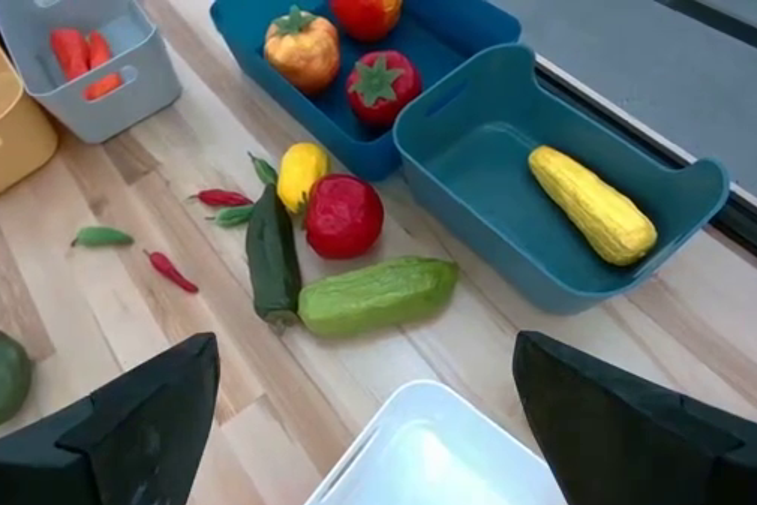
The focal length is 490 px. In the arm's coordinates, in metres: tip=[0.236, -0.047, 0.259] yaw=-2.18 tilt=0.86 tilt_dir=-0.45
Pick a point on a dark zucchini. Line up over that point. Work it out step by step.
Dark zucchini: at (272, 242)
Going straight down, the gripper lands at: (408, 475)
Gap right in the picture ≈ -0.097 m
Gap up in the picture ≈ 0.180 m
Picture right, in the arm's axes = (cos(yaw), sin(yaw)) = (cos(-2.18), sin(-2.18)) = (-0.572, -0.820)
Picture up, in the arm's axes = (-sin(yaw), cos(yaw)) = (0.820, -0.572)
Move = gap right * picture right + gap up * picture up = -0.097 * (-0.572, -0.820) + 0.180 * (0.820, -0.572) = (0.203, -0.023) m
Target = tip + move = (0.236, -0.047) + (0.203, -0.023) = (0.439, -0.070) m
Length of the move = sqrt(0.203^2 + (-0.023)^2) = 0.204 m
Already lined up (within 0.02 m)? 0.204 >= 0.02, so no
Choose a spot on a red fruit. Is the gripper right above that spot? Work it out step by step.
Red fruit: at (344, 207)
Going straight down, the gripper lands at: (408, 475)
Gap right in the picture ≈ -0.033 m
Gap up in the picture ≈ 0.185 m
Picture right, in the arm's axes = (cos(yaw), sin(yaw)) = (cos(-2.18), sin(-2.18)) = (-0.572, -0.820)
Picture up, in the arm's axes = (-sin(yaw), cos(yaw)) = (0.820, -0.572)
Move = gap right * picture right + gap up * picture up = -0.033 * (-0.572, -0.820) + 0.185 * (0.820, -0.572) = (0.171, -0.079) m
Target = tip + move = (0.236, -0.047) + (0.171, -0.079) = (0.407, -0.126) m
Length of the move = sqrt(0.171^2 + (-0.079)^2) = 0.188 m
Lined up (within 0.02 m)? 0.188 >= 0.02, so no
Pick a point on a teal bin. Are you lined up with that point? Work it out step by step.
Teal bin: at (471, 129)
Going straight down, the gripper lands at: (408, 475)
Gap right in the picture ≈ 0.080 m
Gap up in the picture ≈ 0.291 m
Picture right, in the arm's axes = (cos(yaw), sin(yaw)) = (cos(-2.18), sin(-2.18)) = (-0.572, -0.820)
Picture up, in the arm's axes = (-sin(yaw), cos(yaw)) = (0.820, -0.572)
Move = gap right * picture right + gap up * picture up = 0.080 * (-0.572, -0.820) + 0.291 * (0.820, -0.572) = (0.193, -0.232) m
Target = tip + move = (0.236, -0.047) + (0.193, -0.232) = (0.429, -0.279) m
Length of the move = sqrt(0.193^2 + (-0.232)^2) = 0.302 m
Lined up (within 0.02 m)? 0.302 >= 0.02, so no
